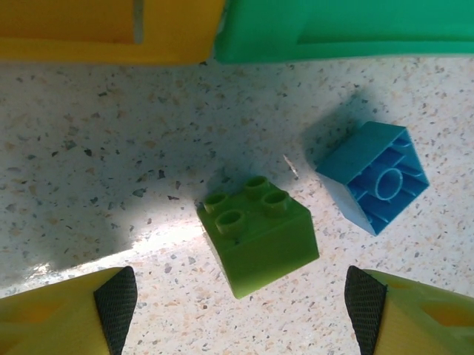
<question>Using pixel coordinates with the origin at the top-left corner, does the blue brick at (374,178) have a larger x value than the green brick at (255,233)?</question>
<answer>Yes</answer>
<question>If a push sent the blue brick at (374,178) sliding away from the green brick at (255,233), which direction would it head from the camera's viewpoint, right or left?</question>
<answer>Right</answer>
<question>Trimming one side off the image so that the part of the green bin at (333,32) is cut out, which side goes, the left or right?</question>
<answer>Right</answer>
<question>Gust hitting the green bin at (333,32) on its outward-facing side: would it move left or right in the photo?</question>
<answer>Left</answer>
